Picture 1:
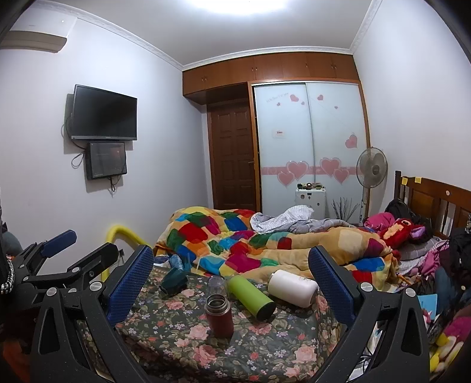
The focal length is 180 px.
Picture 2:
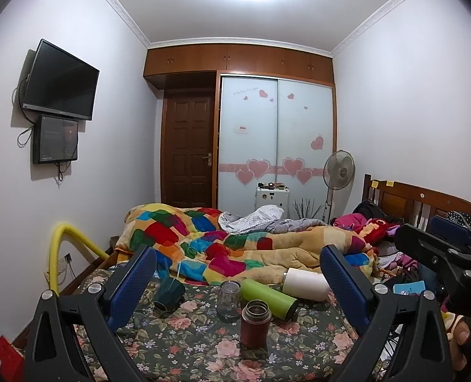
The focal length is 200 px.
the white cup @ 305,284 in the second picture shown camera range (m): 0.48
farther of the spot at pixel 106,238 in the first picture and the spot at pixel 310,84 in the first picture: spot at pixel 310,84 in the first picture
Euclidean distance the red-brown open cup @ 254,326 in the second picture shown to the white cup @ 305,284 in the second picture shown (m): 0.22
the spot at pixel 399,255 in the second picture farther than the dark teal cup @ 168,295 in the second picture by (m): 0.43
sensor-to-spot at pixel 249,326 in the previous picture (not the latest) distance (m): 0.39
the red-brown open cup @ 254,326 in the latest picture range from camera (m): 0.32
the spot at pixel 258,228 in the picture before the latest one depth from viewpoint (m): 1.25
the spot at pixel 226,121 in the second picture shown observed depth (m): 2.30
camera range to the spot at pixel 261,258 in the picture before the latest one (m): 0.88
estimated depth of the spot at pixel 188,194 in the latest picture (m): 3.02
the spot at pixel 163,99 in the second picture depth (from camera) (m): 2.79
